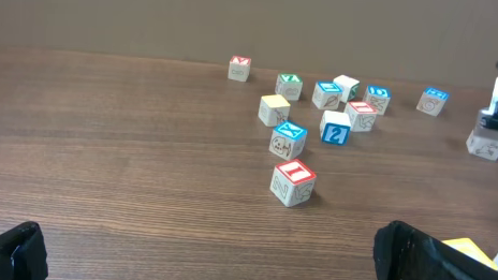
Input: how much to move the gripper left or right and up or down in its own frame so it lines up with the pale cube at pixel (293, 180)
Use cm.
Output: It's 7 cm right and 12 cm down in the gripper's frame.
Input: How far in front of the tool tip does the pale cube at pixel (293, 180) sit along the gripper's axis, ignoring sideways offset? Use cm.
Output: Roughly 19 cm ahead of the tips.
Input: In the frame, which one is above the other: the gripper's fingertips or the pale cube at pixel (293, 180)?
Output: The pale cube at pixel (293, 180) appears above the gripper's fingertips in the frame.
